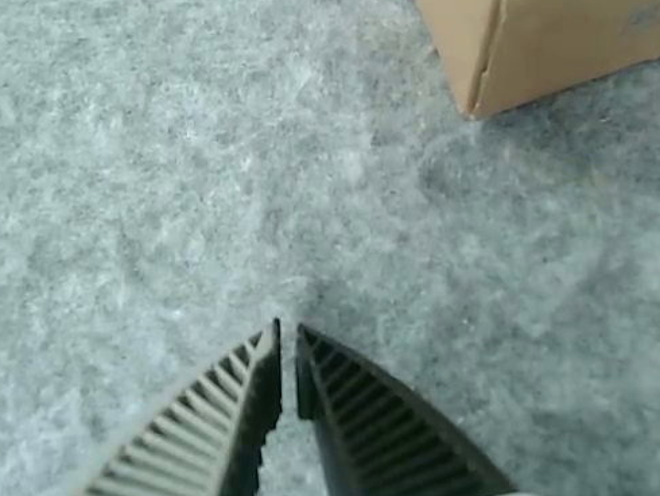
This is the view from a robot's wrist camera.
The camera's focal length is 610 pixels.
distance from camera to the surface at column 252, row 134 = 6.8 inches.
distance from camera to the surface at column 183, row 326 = 6.3 inches.
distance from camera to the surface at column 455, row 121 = 6.5 inches.
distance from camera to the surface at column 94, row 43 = 7.4 inches.
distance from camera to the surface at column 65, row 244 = 6.7 inches.
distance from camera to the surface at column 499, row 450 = 5.6 inches.
